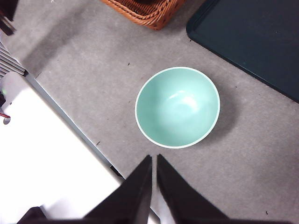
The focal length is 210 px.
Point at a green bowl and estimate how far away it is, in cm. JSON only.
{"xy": [177, 107], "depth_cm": 34.5}
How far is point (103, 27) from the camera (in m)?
0.448
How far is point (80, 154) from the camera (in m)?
0.374
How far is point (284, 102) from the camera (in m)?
0.306
